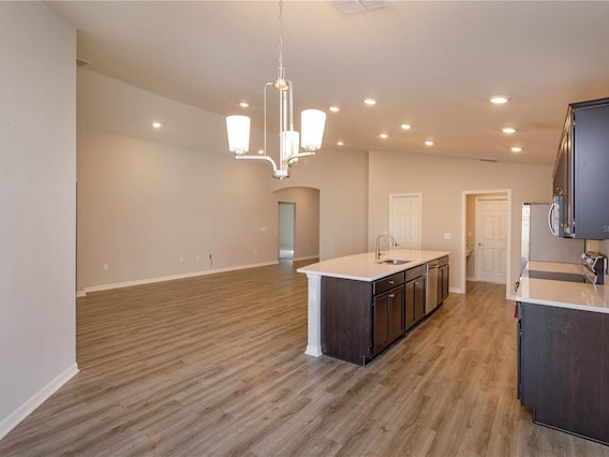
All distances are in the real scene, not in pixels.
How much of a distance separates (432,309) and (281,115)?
4.09 meters

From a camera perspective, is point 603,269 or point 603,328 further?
point 603,269

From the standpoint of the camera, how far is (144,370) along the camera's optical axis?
3.31 m

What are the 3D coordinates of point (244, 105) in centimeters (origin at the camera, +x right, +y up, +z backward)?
(-78, 160, -464)

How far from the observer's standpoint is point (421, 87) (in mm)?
2913

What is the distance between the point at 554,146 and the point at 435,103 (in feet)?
7.45

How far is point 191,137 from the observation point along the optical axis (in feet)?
25.0

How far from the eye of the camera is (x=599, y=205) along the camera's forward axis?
7.54 feet

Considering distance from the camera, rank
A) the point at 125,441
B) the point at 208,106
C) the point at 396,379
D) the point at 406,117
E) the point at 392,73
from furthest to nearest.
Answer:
the point at 208,106 → the point at 406,117 → the point at 396,379 → the point at 392,73 → the point at 125,441

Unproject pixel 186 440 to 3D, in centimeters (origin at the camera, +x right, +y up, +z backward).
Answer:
(-77, -137, -229)

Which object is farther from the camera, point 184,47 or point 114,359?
point 114,359

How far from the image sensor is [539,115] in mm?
3225

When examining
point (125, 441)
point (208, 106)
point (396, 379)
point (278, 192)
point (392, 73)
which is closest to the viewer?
point (125, 441)

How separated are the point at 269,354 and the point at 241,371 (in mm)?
483

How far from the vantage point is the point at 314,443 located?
2275 millimetres

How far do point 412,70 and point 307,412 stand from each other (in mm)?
2616

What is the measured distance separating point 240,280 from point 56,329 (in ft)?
17.7

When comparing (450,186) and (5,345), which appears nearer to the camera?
(5,345)

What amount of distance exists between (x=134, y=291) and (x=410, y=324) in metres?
5.25

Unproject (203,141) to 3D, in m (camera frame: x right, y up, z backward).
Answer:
(-2.27, 1.96, -7.94)

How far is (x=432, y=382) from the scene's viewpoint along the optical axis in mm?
3186

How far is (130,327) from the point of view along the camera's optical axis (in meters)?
4.59

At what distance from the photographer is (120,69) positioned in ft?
12.3
